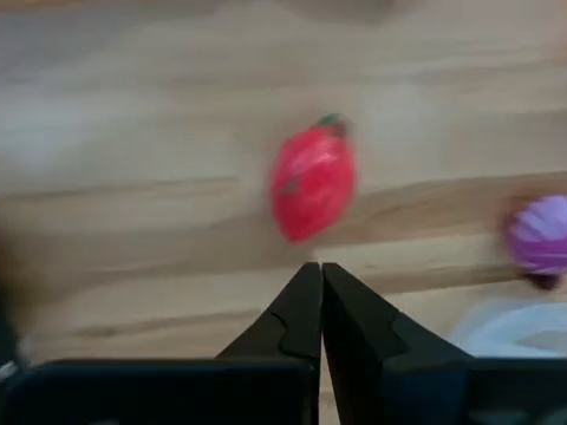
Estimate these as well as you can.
Prompt: Splitting the picture with one vertical line so the magenta striped ball and the red toy fruit at (314, 169) land on different sides, which side gets the magenta striped ball: left or right? Return JSON.
Response: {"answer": "right"}

Prompt: One person says the red toy fruit at (314, 169) is left of the magenta striped ball in the camera view; another says right. Which word did the correct person use: left or right? Return JSON.
Response: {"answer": "left"}

